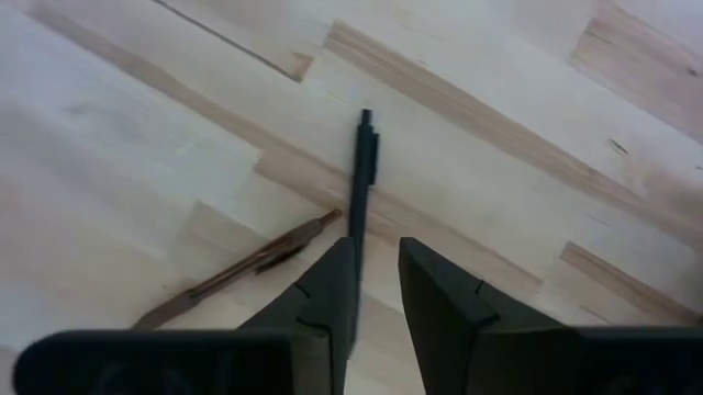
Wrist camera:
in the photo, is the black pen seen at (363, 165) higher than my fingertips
Yes.
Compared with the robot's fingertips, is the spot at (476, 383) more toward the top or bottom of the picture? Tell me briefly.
The spot at (476, 383) is nearer the bottom of the picture than the robot's fingertips.
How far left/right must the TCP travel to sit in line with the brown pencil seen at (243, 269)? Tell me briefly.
Maybe 2.9 in left.
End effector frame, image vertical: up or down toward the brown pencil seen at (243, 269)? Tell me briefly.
Looks like down.
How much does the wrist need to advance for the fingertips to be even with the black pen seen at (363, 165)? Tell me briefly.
Approx. 4.2 in.
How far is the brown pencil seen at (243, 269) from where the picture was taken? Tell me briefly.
Somewhere near 8.3 in.
